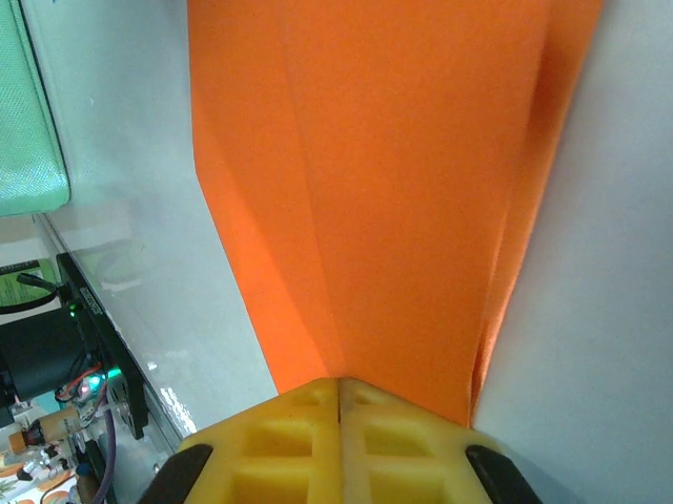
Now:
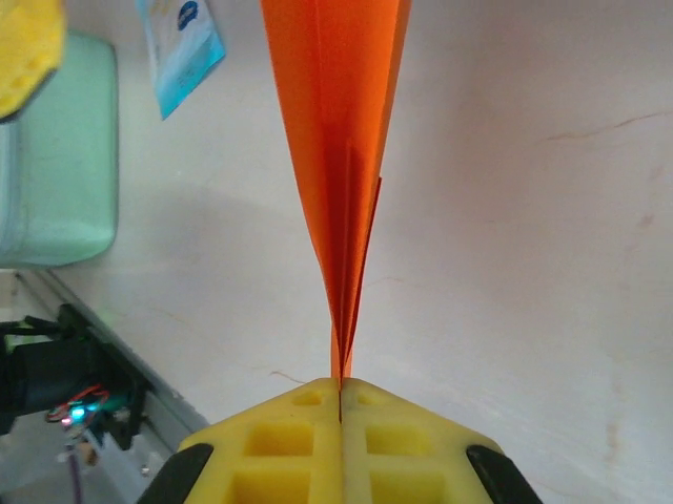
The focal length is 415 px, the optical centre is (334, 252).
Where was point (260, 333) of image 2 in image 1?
[229, 397]
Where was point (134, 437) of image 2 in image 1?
[143, 428]
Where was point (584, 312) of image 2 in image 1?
out of view
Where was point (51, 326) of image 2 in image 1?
[48, 283]
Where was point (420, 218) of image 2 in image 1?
[545, 351]
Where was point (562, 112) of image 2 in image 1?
out of view
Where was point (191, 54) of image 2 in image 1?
out of view
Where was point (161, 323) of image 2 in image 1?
[133, 317]
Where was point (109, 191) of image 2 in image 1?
[42, 122]
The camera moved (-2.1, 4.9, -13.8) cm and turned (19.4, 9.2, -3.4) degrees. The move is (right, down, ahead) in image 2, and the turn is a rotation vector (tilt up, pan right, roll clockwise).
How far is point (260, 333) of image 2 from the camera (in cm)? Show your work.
Same point in image 1: (229, 397)
Lens distortion: small
Corrected for the turn = (229, 397) rotated by (-19.4, -9.2, 3.4) degrees = (106, 591)
Shift in y = 591 - 333 = 258 px
Pixels from centre = 591 - 252 = 339 px
Depth = (focal length * move down - pixels from centre * move ahead) / shift = (415 * 4.9 - 339 * (-13.8)) / 258 = (2033.5 - (-4678.2)) / 258 = 6711.7 / 258 = 26.0 cm
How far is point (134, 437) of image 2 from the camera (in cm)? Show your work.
Same point in image 1: (143, 428)
Lens distortion: small
Corrected for the turn = (143, 428) rotated by (-19.4, -9.2, 3.4) degrees = (-31, 647)
Shift in y = 647 - 437 = 210 px
Pixels from centre = 647 - 252 = 395 px
Depth = (focal length * move down - pixels from centre * move ahead) / shift = (415 * 4.9 - 395 * (-13.8)) / 210 = (2033.5 - (-5451)) / 210 = 7484.5 / 210 = 35.6 cm
